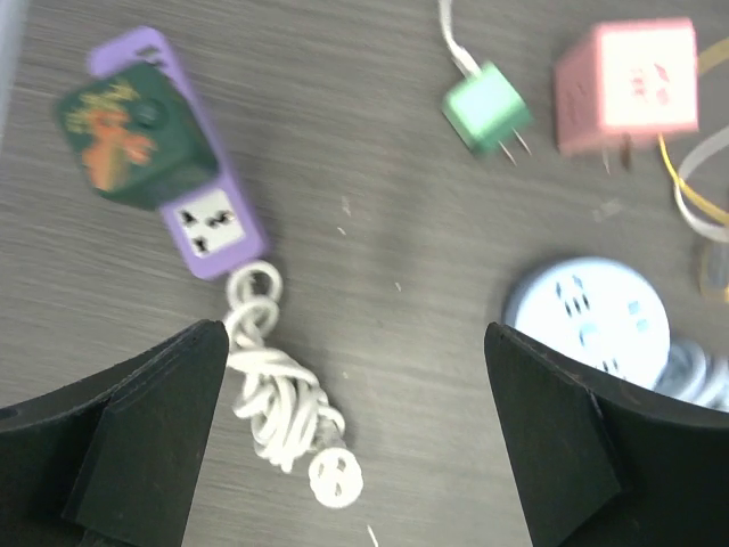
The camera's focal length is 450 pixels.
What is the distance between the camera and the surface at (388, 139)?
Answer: 31.1 cm
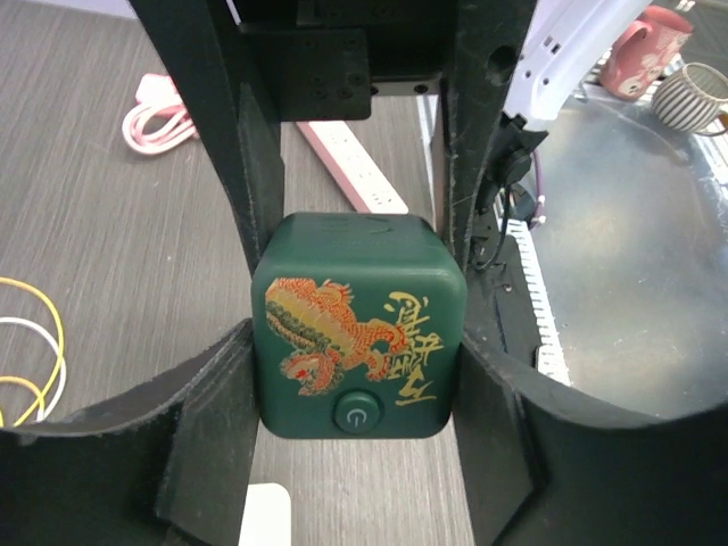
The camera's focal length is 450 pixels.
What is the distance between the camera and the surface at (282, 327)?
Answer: 11.6 cm
